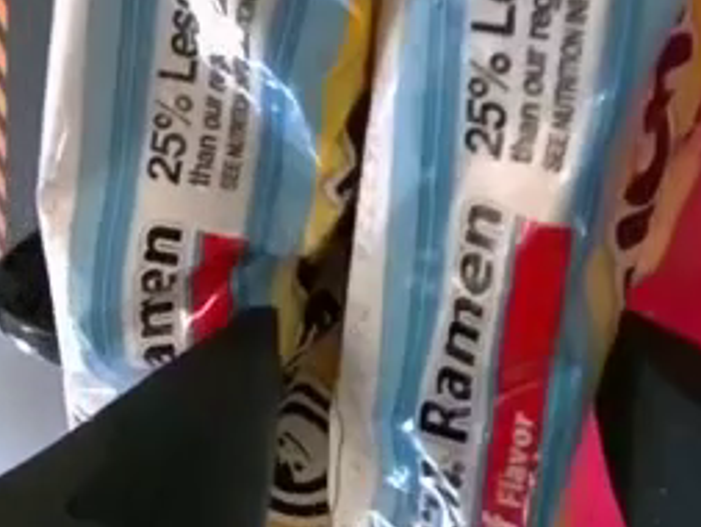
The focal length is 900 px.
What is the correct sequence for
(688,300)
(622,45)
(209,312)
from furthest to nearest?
(688,300) → (209,312) → (622,45)

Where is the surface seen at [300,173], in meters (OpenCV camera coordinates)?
(-0.005, -0.010, 0.098)

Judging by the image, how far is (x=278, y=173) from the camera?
98 millimetres

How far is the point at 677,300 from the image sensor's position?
0.195m

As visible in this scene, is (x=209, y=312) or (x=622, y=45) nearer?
(x=622, y=45)

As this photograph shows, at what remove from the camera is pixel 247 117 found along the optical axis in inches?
3.83

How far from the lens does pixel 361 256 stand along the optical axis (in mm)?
96

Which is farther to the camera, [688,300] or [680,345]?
[688,300]

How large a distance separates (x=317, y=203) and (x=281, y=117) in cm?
1.0

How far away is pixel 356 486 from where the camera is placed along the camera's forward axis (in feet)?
0.341

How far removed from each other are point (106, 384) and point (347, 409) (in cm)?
2.9

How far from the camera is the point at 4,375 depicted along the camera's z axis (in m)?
0.275

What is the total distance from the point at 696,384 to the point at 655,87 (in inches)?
1.11

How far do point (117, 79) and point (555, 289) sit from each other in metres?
0.052

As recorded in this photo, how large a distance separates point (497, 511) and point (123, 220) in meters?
0.052

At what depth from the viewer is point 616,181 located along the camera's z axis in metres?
0.087

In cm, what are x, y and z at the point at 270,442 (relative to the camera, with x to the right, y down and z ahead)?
(-0.9, 1.9, 9.8)

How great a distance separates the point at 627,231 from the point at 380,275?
2.6 centimetres

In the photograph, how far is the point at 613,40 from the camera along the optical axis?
0.082m

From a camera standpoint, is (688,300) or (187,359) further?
(688,300)

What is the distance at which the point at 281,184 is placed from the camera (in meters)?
0.099

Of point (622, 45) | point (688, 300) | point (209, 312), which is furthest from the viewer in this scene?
point (688, 300)

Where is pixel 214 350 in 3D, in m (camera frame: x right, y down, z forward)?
(-0.014, 0.009, 0.091)
